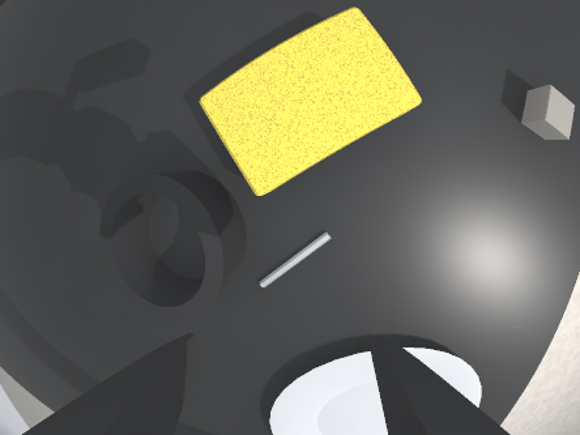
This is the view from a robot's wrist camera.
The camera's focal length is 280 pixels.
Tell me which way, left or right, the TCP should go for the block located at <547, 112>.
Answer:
The block located at <547, 112> lies to the gripper's right.
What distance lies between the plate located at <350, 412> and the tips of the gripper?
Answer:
Measured from the fingertips, the plate is 0.202m away.
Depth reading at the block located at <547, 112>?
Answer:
The block located at <547, 112> is at a depth of 0.131m.
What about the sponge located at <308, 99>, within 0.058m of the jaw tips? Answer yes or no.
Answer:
No
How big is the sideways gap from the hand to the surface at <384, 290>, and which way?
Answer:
Taken left-right from the claw, the surface at <384, 290> is located 0.067m to the right.
